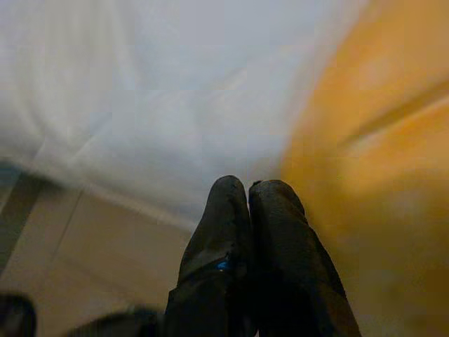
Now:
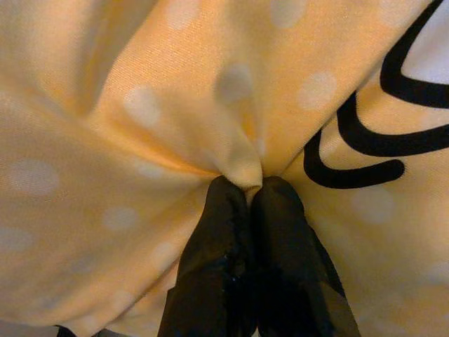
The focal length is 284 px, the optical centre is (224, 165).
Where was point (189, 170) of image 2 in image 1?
out of view
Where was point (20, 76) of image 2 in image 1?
out of view
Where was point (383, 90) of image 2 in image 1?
out of view
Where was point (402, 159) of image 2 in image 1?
out of view
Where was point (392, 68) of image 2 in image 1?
out of view
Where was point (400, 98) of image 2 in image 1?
out of view
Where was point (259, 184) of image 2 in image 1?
moved
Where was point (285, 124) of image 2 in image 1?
out of view
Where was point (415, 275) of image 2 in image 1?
out of view
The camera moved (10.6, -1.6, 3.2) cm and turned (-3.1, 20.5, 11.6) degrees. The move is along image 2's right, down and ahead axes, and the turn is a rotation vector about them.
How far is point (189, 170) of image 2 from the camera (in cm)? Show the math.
In image 1: out of view, so can't triangulate
Depth ~ 8.9 cm
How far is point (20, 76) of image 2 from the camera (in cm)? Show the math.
In image 1: out of view, so can't triangulate
Depth ~ 7.3 cm
